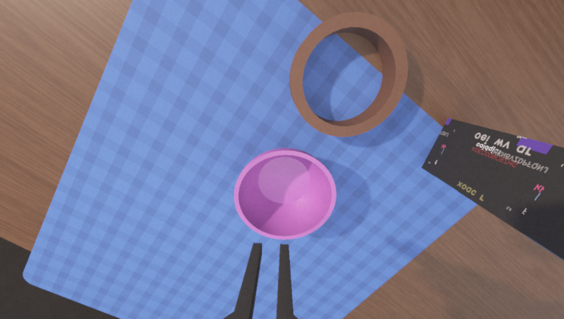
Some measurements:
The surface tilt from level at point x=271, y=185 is 0°.
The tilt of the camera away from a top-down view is 21°.
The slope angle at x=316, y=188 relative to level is 57°.
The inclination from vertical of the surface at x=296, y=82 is 90°.
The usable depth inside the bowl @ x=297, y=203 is 35 mm.
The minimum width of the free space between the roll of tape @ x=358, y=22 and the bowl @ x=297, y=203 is 22 mm.
